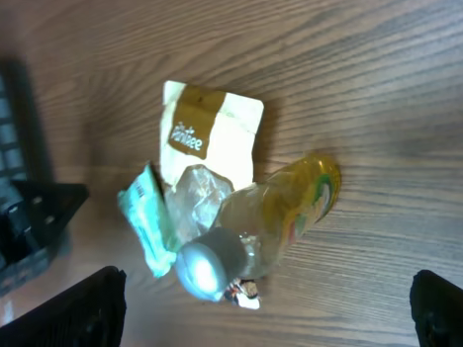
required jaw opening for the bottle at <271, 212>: 48 mm
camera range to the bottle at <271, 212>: 192 mm
